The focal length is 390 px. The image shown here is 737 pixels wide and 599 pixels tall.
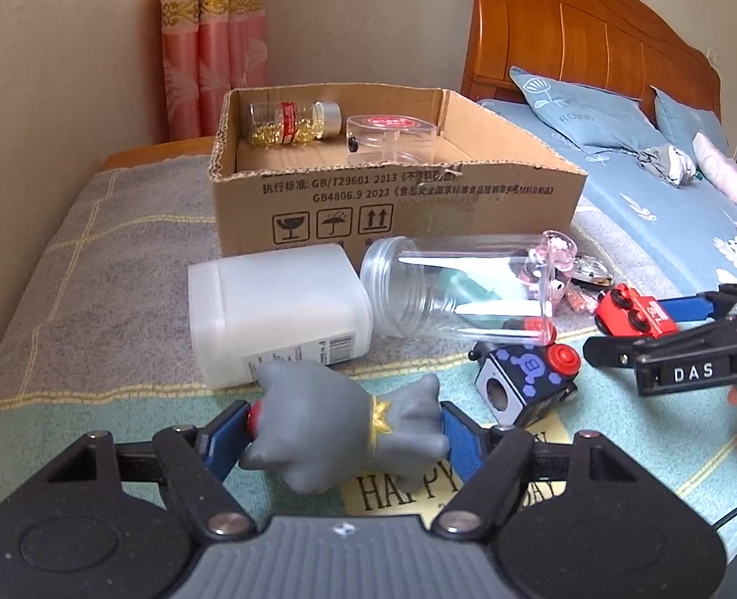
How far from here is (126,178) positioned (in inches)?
13.13

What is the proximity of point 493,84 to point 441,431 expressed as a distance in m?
1.384

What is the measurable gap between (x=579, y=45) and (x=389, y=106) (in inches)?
52.02

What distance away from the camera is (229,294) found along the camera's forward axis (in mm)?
173

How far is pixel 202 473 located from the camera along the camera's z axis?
0.237 ft

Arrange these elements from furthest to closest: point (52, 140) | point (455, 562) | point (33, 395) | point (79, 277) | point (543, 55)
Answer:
point (543, 55), point (52, 140), point (79, 277), point (33, 395), point (455, 562)

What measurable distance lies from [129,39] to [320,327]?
0.601 meters

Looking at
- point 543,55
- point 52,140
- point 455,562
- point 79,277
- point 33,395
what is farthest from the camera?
point 543,55

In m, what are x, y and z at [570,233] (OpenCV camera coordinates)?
(0.193, -0.064, 0.336)

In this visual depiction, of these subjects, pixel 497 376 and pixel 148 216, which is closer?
pixel 497 376

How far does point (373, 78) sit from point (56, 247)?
1.310m

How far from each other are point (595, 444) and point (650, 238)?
743 millimetres

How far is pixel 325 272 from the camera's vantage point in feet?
0.629

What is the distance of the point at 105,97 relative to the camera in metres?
0.383

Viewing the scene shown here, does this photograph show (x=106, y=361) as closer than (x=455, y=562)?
No

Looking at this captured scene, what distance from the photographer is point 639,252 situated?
0.333m

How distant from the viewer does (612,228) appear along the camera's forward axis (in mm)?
362

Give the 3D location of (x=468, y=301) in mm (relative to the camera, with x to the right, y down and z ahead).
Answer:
(49, 1, 188)

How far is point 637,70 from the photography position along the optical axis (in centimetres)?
120.4

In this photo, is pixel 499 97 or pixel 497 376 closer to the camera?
pixel 497 376

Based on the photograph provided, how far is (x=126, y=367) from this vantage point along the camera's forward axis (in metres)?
0.181

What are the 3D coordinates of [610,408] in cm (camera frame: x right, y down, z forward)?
(14.4, 6.2, 19.3)

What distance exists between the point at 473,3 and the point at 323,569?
1497 millimetres
